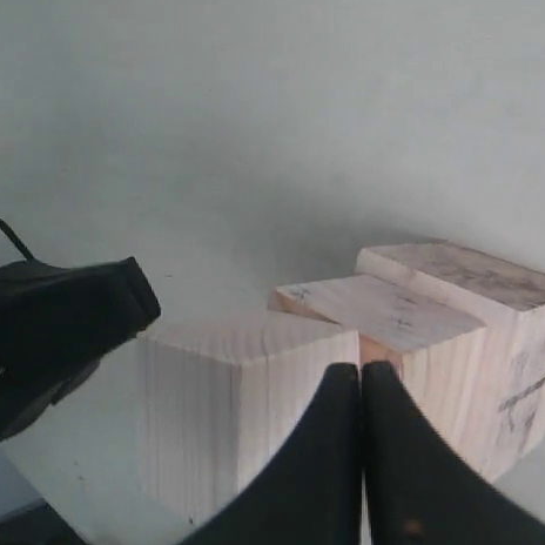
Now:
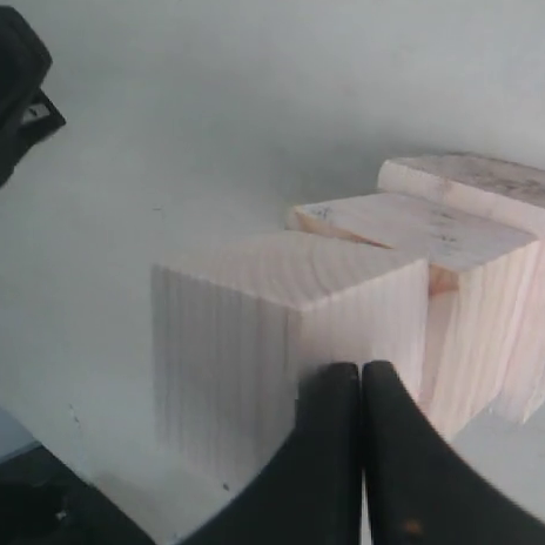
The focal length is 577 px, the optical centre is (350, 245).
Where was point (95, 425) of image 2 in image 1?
[97, 484]
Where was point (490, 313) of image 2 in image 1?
[435, 389]
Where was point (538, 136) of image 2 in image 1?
[504, 231]
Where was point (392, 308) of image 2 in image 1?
hidden
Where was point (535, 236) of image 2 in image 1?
[482, 323]
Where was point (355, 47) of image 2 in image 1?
[351, 145]
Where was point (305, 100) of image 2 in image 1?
[307, 188]
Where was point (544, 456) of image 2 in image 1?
hidden
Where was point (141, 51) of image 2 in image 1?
[168, 137]
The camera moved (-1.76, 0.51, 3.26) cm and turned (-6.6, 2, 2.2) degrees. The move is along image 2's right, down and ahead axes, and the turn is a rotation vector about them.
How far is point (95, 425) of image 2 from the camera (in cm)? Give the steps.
Same point in image 1: (97, 484)
Lens distortion: small
Without the rotation = (97, 484) rotated by (6.6, -2, -2.2) degrees = (91, 422)
Shift in x = 91 - 95 = -4 px, too small to triangulate
Depth by eye ≈ 56.3 cm
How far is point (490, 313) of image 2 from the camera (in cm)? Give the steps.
Same point in image 1: (435, 389)
Lens distortion: small
Without the rotation = (435, 389) rotated by (6.6, -2, -2.2) degrees = (417, 317)
Shift in x = 417 - 490 = -73 px
Pixels from centre = 417 - 350 = 67 px
Depth = (focal length * move right - pixels from centre * move ahead) / shift = (577 * (-1.76) - 67 * 3.26) / (-73) = (-1015.52 - 218.42) / (-73) = -1233.94 / (-73) = 16.9 cm
